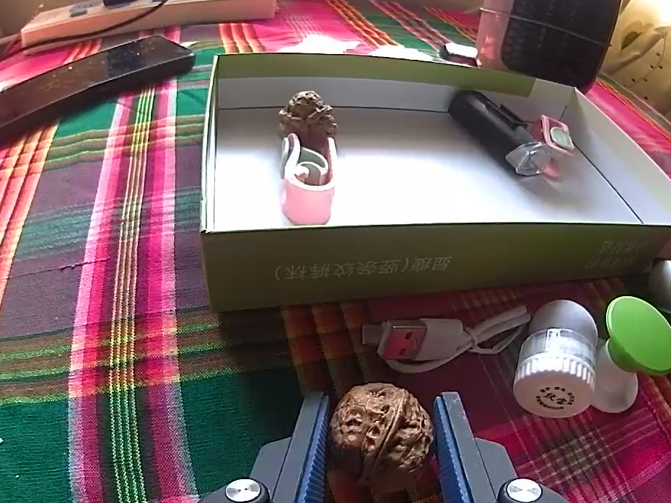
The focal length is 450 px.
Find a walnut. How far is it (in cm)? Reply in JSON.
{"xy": [380, 429], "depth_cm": 10.4}
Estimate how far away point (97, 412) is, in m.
0.11
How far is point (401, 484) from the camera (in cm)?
10.8
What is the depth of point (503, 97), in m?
0.27
